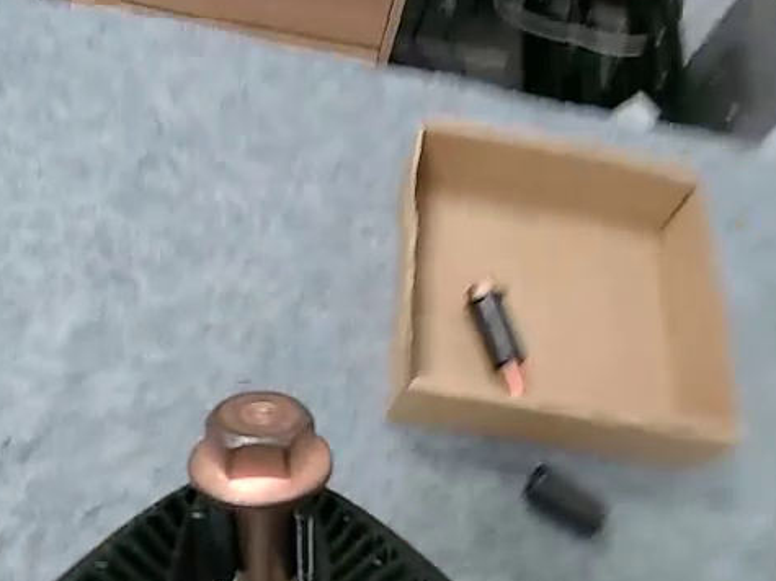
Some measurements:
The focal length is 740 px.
Prompt: The cardboard box located at (549, 423) is how far from the lone sleeve located at (564, 500)?
Options: 2 centimetres | 3 centimetres
Response: 3 centimetres

Prompt: how wide the cardboard box located at (549, 423) is?
Options: 71 centimetres | 33 centimetres | 15 centimetres | 7 centimetres
Response: 15 centimetres

